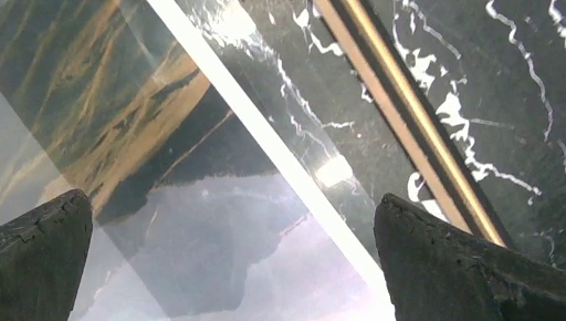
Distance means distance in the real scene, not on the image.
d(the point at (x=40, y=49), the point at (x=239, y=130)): 13.5 cm
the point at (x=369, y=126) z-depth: 31.9 cm
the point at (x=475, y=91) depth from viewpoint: 32.1 cm
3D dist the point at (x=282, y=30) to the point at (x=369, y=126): 8.4 cm
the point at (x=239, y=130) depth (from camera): 30.6 cm
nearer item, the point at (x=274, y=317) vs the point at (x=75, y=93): The point at (x=75, y=93)
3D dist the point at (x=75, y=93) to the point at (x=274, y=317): 20.2 cm
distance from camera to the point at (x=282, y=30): 30.0 cm
